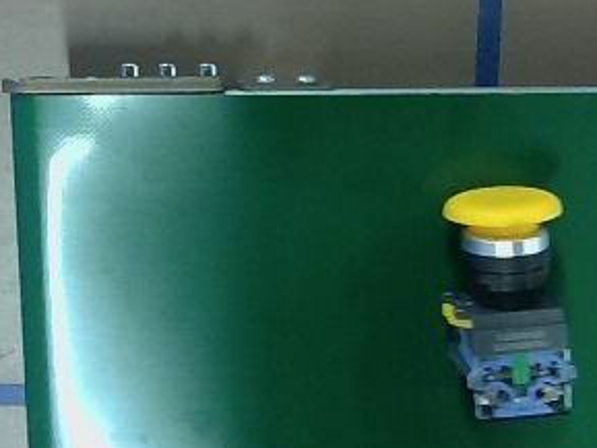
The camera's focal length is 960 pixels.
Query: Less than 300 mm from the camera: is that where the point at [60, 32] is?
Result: Nope
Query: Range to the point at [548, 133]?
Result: The point at [548, 133] sits about 354 mm away.
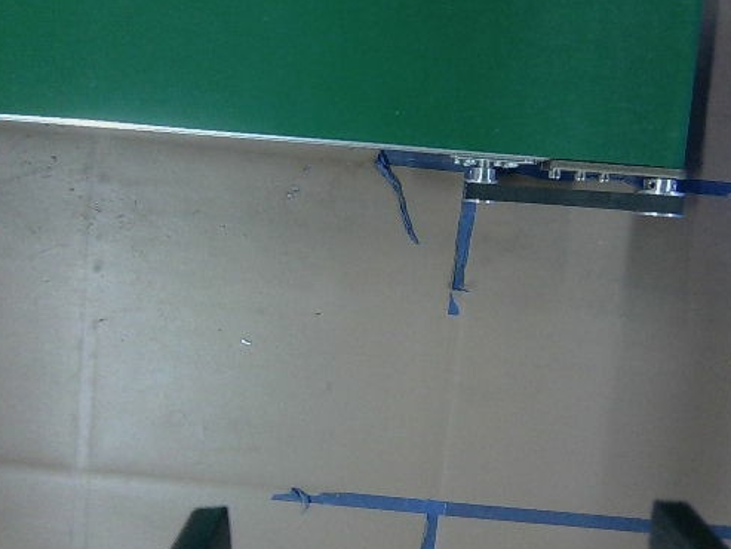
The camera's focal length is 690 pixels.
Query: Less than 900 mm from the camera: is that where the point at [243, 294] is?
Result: Yep
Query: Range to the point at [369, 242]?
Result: The point at [369, 242] sits about 466 mm away.
